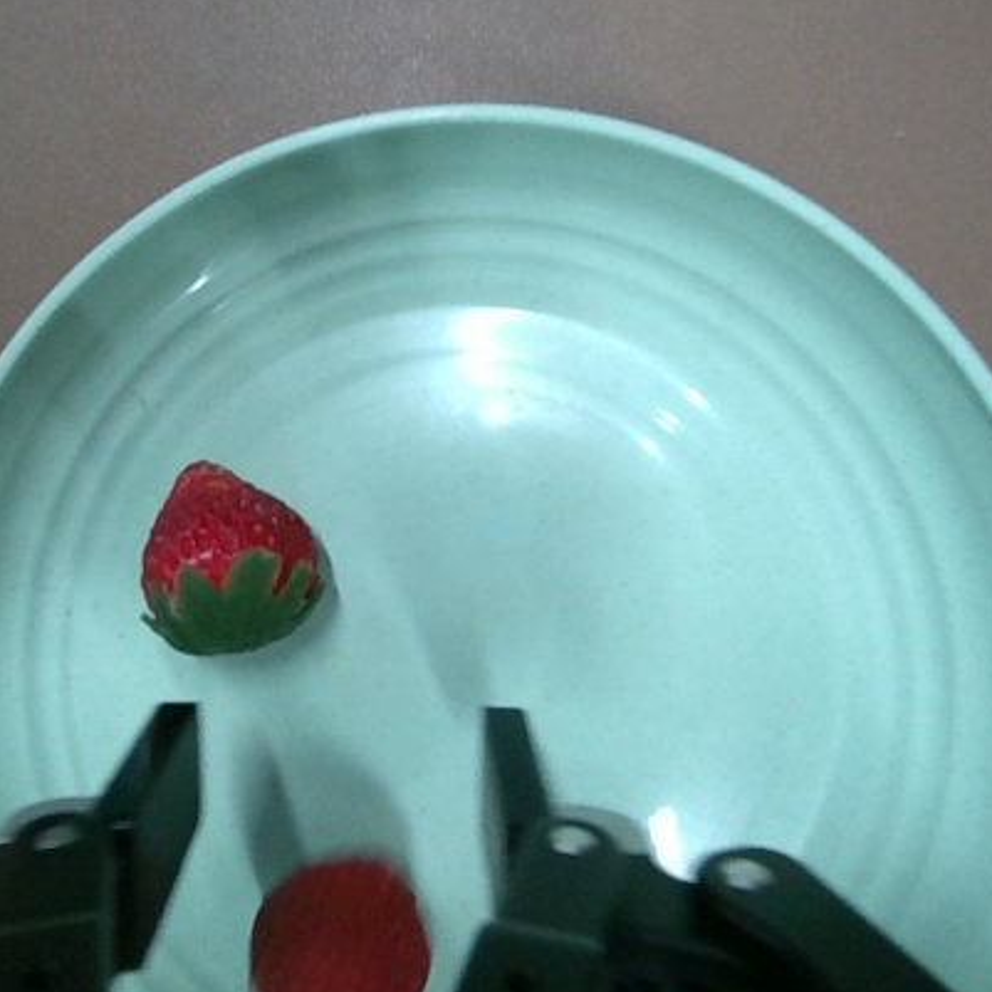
1. What depth would a depth sensor at the camera report for the pale mint-green plate? Measure in centimetres. No need to be exact.
18 cm
2. What's the depth of the red strawberry at column 233, row 582 in this frame? Measure in centimetres. No need to be exact.
16 cm
3. Can you estimate how wide the red strawberry at column 233, row 582 actually is? Measure in centimetres. No need to be exact.
3 cm
